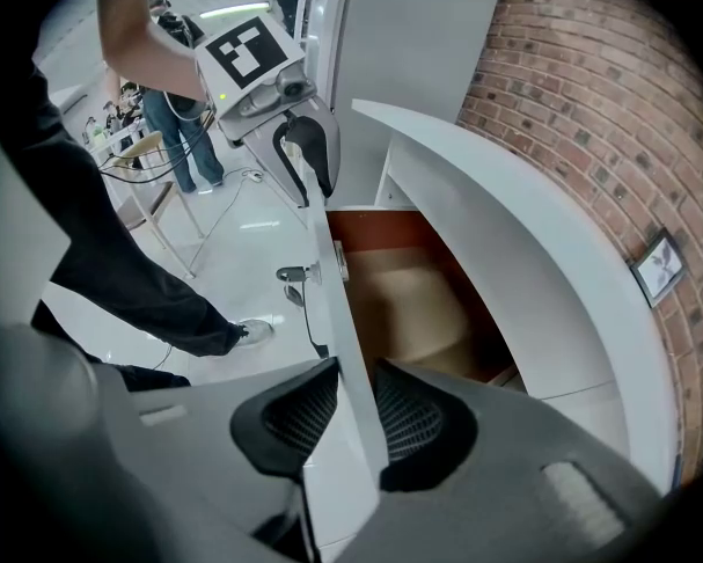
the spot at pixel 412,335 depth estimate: 27 centimetres
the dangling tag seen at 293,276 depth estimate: 27 centimetres
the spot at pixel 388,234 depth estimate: 32 centimetres
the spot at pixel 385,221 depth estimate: 29 centimetres
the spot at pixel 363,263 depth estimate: 33 centimetres
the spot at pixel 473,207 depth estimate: 12 centimetres
